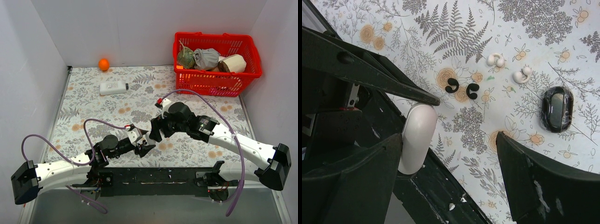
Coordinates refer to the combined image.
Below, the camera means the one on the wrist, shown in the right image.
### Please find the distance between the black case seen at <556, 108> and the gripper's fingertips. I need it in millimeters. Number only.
185

